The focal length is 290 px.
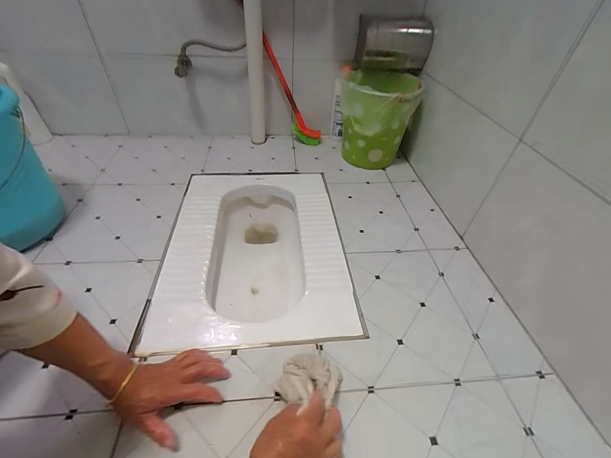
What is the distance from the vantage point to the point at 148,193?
2.775ft

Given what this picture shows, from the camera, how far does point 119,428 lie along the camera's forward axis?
411 mm

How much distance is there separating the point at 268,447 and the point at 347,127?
0.866 metres

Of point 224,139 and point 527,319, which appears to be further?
point 224,139

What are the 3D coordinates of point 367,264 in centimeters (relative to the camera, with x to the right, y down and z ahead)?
(14.3, 8.2, 66.7)

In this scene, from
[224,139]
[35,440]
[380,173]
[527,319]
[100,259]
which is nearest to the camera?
[35,440]

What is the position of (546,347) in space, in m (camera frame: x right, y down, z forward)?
(0.442, 0.218, 0.526)

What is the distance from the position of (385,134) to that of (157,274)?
0.737m

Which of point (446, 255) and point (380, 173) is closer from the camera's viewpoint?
point (446, 255)

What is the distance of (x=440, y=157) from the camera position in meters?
0.989

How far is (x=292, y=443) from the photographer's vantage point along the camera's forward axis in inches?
12.74

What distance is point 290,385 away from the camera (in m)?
0.409

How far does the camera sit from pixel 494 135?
653 mm

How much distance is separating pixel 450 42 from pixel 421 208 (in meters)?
0.489

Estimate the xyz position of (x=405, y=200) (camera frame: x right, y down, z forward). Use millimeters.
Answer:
(307, -88, 875)

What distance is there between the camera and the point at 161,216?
0.756 m

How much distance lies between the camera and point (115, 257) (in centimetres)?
65.8

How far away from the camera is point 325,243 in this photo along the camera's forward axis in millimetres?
711

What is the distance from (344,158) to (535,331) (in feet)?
2.438

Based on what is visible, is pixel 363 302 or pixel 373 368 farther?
pixel 363 302

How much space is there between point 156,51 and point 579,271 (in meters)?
1.260

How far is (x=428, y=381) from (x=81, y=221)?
880mm

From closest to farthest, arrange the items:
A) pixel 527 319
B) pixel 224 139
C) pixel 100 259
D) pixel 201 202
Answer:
pixel 527 319
pixel 100 259
pixel 201 202
pixel 224 139
